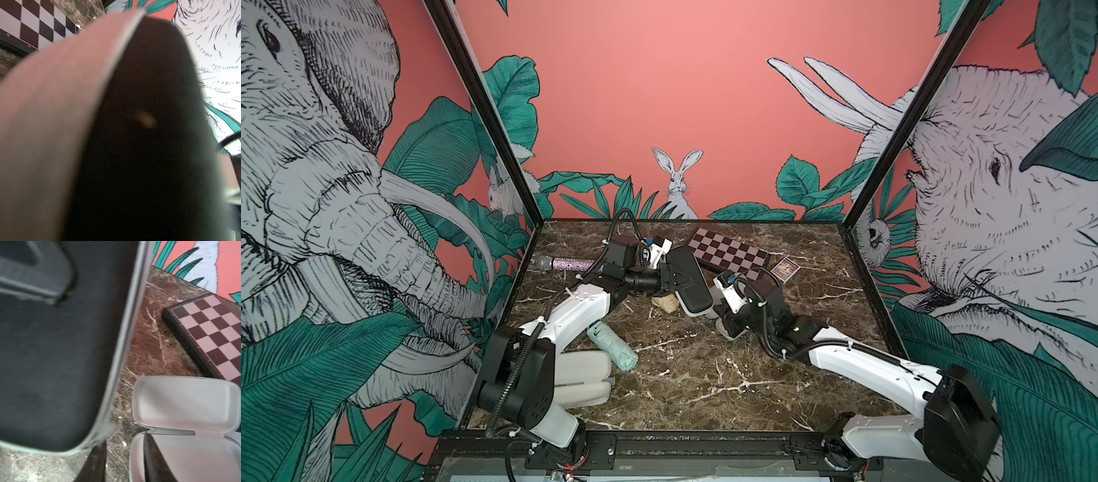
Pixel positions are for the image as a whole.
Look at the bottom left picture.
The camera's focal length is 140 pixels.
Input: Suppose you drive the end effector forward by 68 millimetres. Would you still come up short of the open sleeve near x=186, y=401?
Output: Yep
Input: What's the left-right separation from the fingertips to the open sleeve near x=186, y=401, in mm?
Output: Right 106 millimetres
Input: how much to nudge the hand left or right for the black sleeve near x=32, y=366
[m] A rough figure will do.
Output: Left 0.04 metres
